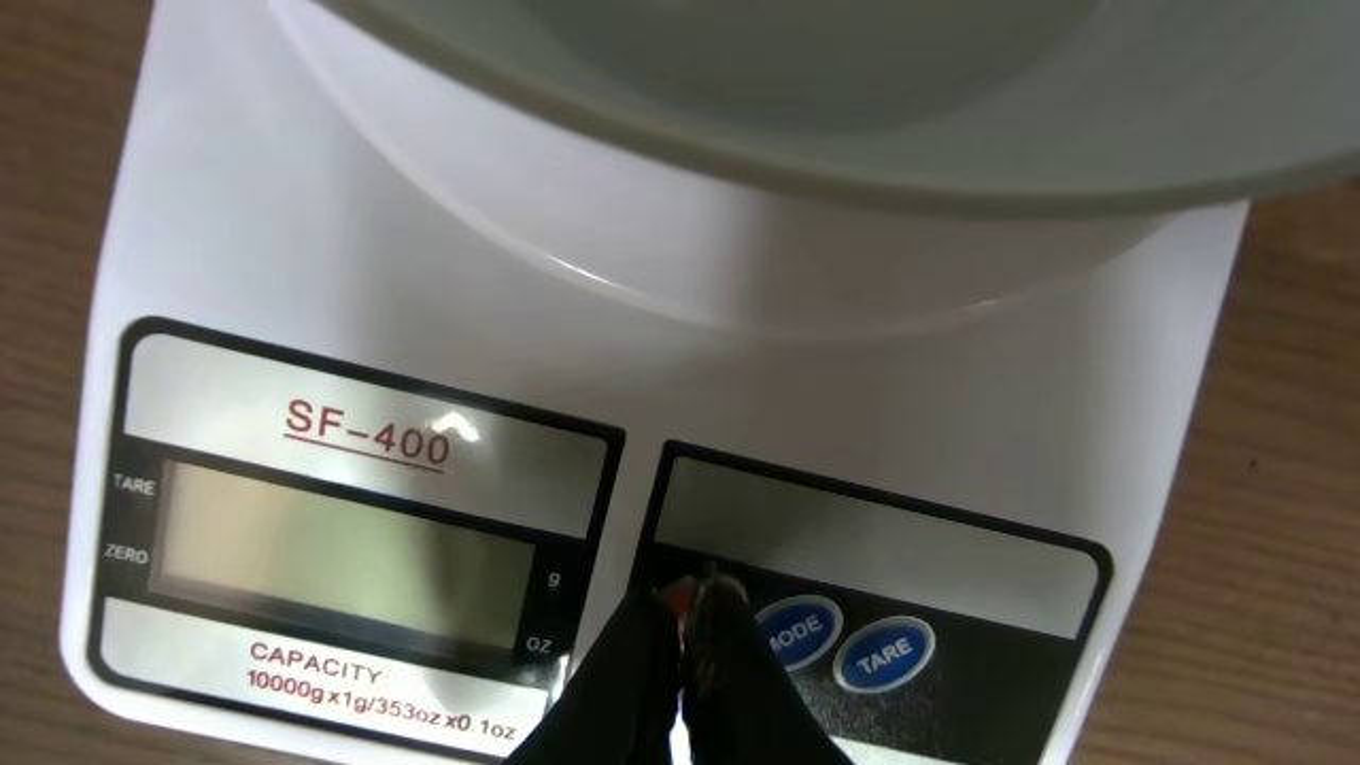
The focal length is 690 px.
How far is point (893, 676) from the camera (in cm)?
10.2
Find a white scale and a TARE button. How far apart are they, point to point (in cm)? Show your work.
White scale: at (428, 428), depth ≈ 9.4 cm
TARE button: at (885, 651), depth ≈ 10.2 cm
Gap in the image plane ≈ 7.3 cm
Depth gap = 10.2 − 9.4 = 0.8 cm
Straight-line distance = √(gap in the image plane² + depth gap²) = √(7.3² + 0.8²) = 7.3 cm
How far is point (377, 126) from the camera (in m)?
0.089
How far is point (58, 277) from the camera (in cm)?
11.0
